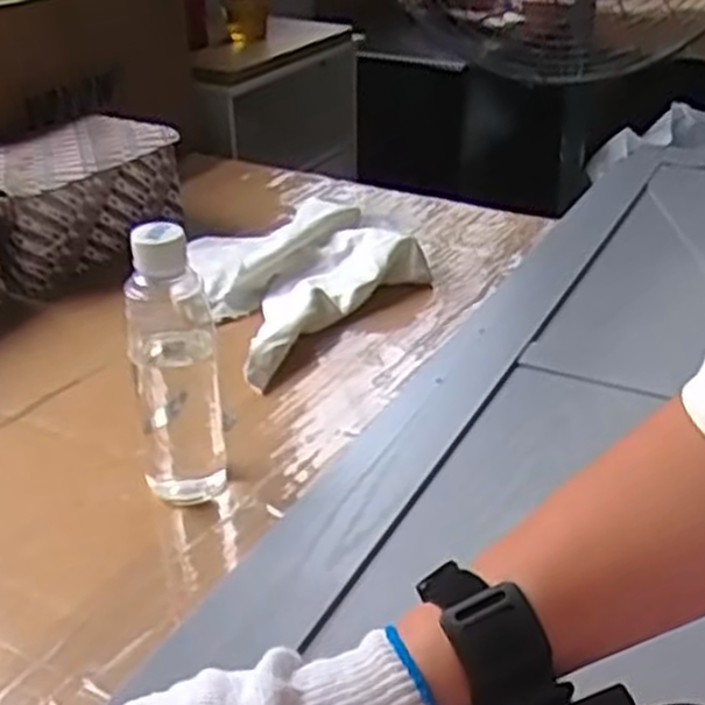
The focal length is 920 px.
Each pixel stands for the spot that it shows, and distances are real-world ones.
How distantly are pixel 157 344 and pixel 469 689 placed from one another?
36.9cm

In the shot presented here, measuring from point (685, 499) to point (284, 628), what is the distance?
25.2 centimetres

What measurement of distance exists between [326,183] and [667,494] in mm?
978

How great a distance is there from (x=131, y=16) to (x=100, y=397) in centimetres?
64.9

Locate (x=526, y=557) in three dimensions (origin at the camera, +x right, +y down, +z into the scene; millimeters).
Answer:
(70, 84, 368)

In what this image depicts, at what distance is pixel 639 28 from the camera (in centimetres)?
242.7

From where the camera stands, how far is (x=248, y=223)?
119.6cm

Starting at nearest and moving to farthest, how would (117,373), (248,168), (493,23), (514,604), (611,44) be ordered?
(514,604), (117,373), (248,168), (493,23), (611,44)

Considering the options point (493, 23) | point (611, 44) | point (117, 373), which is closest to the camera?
point (117, 373)

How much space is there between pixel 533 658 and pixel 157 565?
1.020 feet

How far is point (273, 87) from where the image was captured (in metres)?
1.539

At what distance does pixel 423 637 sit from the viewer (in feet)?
1.161

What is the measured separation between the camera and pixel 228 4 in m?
1.570

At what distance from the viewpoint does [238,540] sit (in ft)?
1.987

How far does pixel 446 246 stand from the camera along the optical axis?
3.519 feet

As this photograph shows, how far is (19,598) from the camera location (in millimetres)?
567

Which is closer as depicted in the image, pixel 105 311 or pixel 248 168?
pixel 105 311

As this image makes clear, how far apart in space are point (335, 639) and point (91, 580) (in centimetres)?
17.3

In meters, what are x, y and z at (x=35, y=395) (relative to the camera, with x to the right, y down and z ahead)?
(-0.270, 0.038, 0.785)

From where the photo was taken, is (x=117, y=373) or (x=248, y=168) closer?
(x=117, y=373)

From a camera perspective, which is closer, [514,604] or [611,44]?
[514,604]

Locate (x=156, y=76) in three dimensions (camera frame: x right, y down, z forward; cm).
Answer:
(-27.3, -37.8, 133.6)

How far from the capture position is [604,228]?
1031 millimetres
